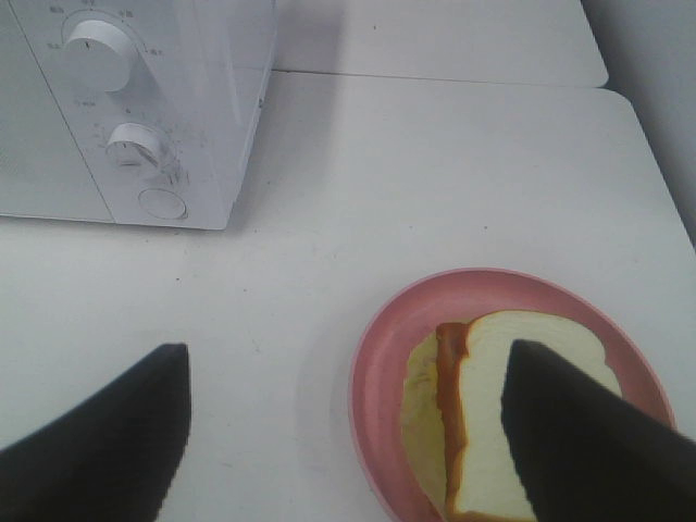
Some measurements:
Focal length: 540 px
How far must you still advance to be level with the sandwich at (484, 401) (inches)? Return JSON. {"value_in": 6.6}
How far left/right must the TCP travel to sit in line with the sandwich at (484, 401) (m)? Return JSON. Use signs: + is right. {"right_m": 0.085}
